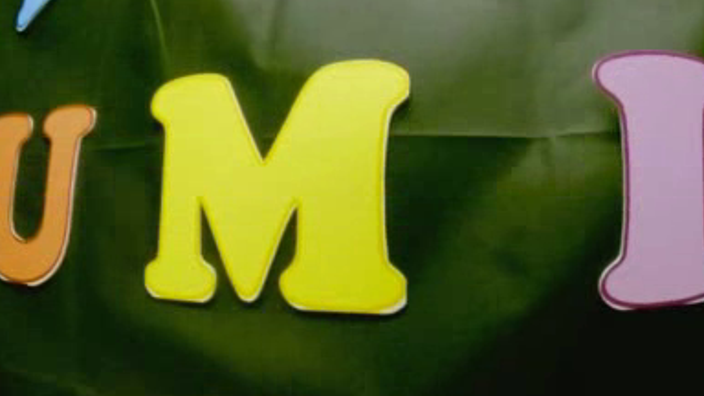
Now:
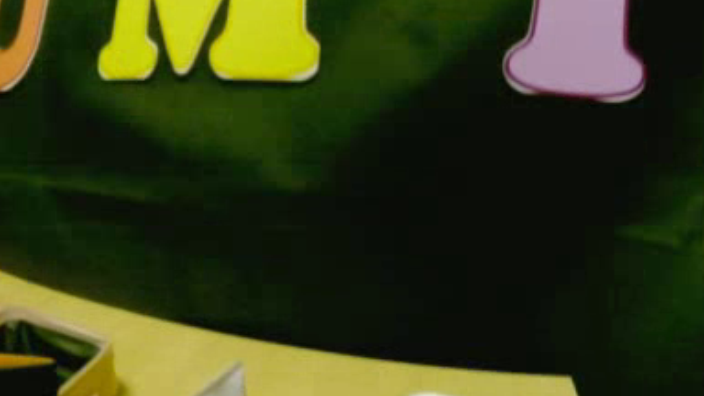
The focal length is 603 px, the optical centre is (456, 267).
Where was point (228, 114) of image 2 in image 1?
[308, 347]
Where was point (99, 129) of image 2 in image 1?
[155, 350]
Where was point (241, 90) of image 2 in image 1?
[320, 322]
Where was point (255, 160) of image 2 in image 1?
[341, 391]
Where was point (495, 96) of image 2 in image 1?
[591, 313]
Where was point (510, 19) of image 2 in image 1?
[602, 240]
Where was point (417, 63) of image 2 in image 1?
[512, 293]
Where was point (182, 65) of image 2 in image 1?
[248, 292]
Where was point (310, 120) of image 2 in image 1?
[404, 358]
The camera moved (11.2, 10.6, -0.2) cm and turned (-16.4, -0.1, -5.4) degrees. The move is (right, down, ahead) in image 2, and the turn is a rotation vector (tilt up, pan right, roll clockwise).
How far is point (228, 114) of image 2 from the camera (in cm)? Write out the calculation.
Match in image 1: (308, 347)
Lens distortion: too large to triangulate
Estimated depth ≈ 71.4 cm
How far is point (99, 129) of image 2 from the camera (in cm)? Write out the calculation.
Match in image 1: (155, 350)
Lens distortion: too large to triangulate
Estimated depth ≈ 74.8 cm
